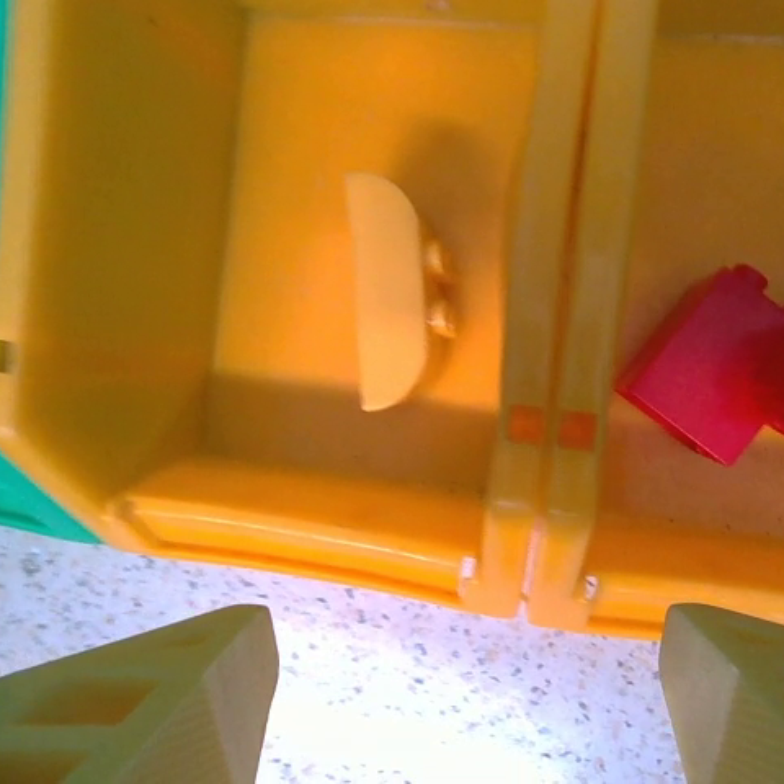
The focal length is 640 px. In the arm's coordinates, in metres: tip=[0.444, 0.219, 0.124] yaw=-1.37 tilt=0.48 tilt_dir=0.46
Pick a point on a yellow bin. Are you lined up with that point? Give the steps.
Yellow bin: pixel (170, 298)
Going straight down, the gripper lands at: (494, 561)
Error right in the picture ≈ -0.095 m
Error up in the picture ≈ 0.065 m
Picture right, in the arm's axes = (cos(yaw), sin(yaw)) = (cos(-1.37), sin(-1.37)) = (0.199, -0.980)
Picture up, in the arm's axes = (-sin(yaw), cos(yaw)) = (0.980, 0.199)
Move = error right · picture right + error up · picture up = -0.095 · (0.199, -0.980) + 0.065 · (0.980, 0.199) = (0.045, 0.106) m
New position = tip + move = (0.444, 0.219) + (0.045, 0.106) = (0.489, 0.325) m
Distance to move = √(0.045² + 0.106²) = 0.115 m
Lined up (within 0.02 m)? 0.115 ≥ 0.02, so no
